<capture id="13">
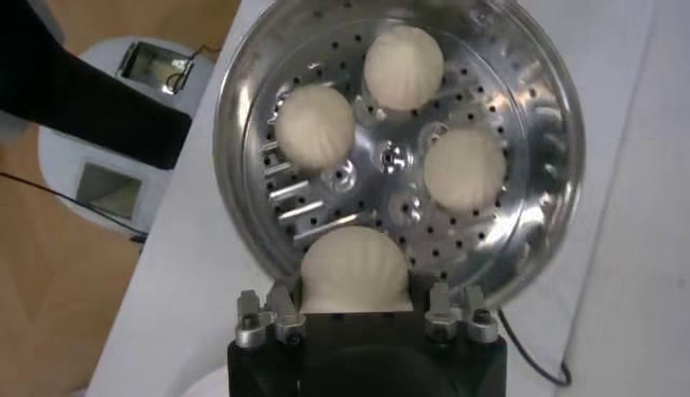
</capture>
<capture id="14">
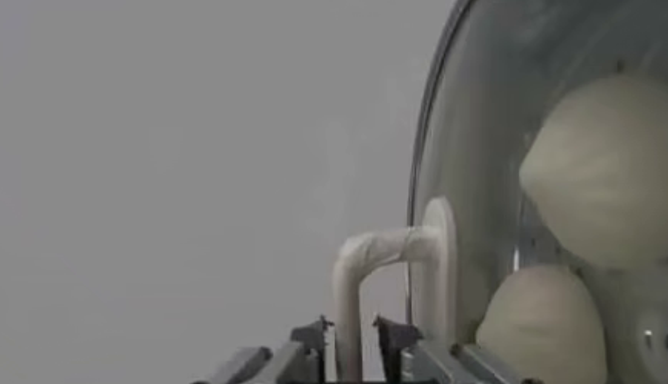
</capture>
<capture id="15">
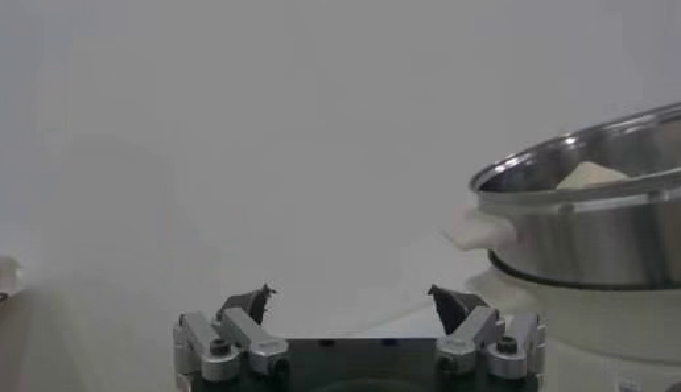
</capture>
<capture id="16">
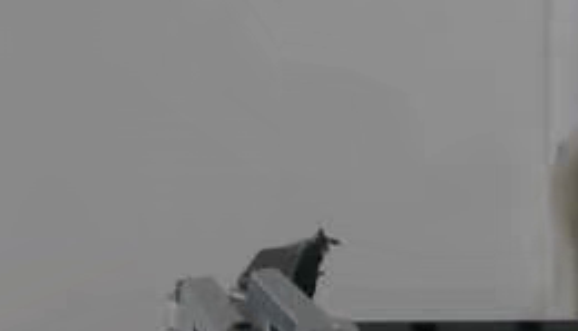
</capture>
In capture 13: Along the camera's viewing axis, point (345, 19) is 33.8 centimeters out.
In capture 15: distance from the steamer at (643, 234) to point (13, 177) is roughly 72.4 centimeters
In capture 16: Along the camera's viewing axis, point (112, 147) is 59.1 centimeters out.
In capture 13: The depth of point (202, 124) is 49.0 centimeters.
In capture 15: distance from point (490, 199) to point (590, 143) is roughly 20.5 centimeters
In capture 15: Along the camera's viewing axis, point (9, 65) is 57.2 centimeters out.
